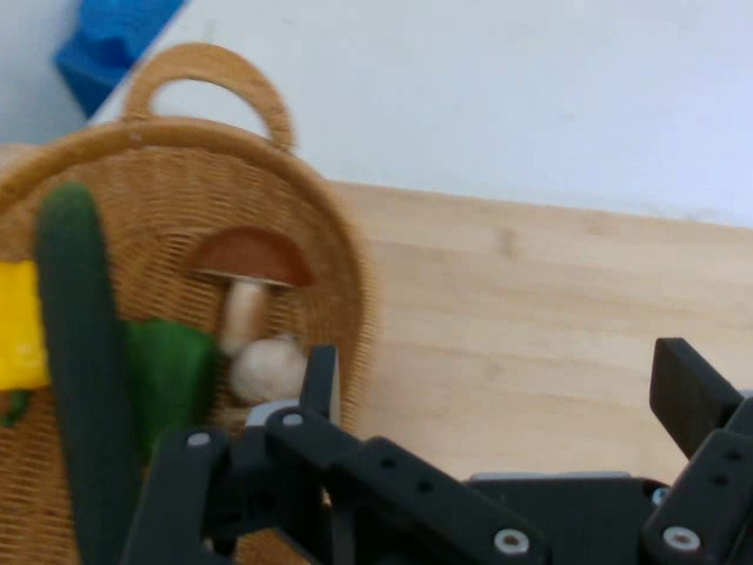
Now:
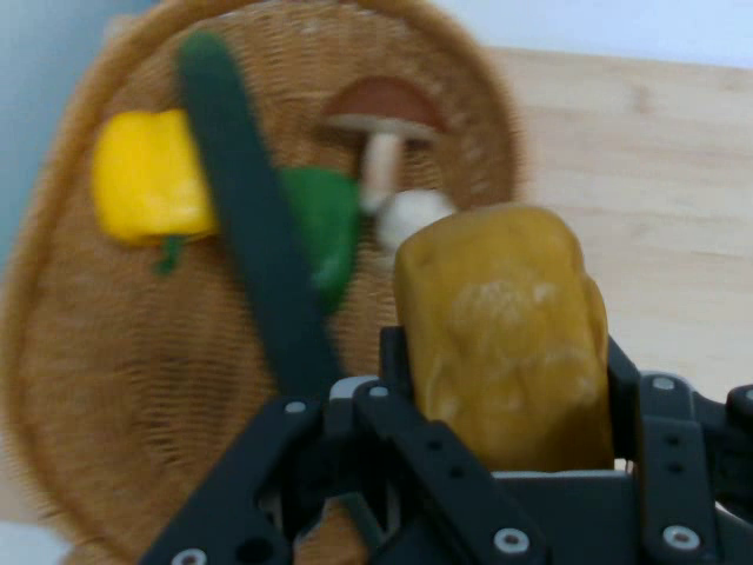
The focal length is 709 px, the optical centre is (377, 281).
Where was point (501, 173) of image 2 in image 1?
[353, 323]
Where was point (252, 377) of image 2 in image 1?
hidden
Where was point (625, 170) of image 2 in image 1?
[489, 308]
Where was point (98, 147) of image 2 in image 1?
out of view
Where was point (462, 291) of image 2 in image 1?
out of view
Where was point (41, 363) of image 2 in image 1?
out of view
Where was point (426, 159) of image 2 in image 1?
[292, 297]
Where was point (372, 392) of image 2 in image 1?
on the gripper
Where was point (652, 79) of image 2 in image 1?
[520, 218]
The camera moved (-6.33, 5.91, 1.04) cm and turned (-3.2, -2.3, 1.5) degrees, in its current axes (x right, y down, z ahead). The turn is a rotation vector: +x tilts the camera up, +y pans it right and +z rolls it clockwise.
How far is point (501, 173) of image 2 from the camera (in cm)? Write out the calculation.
Same point in image 1: (353, 323)
Lens distortion: small
Corrected for the turn = (353, 323) rotated by (3.2, 2.3, -1.5) degrees = (382, 284)
Shift in x = 382 - 501 = -119 px
Pixels from centre = 382 - 377 = 5 px
Depth = (focal length × move right - pixels from centre × move ahead) / shift = (709 × (-6.33) - 5 × 1.04) / (-119) = (-4487.97 - 5.2) / (-119) = -4493.17 / (-119) = 37.8 cm
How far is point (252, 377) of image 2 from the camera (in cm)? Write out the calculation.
Same point in image 1: hidden, so can't triangulate
Depth by eye ≈ 41.4 cm
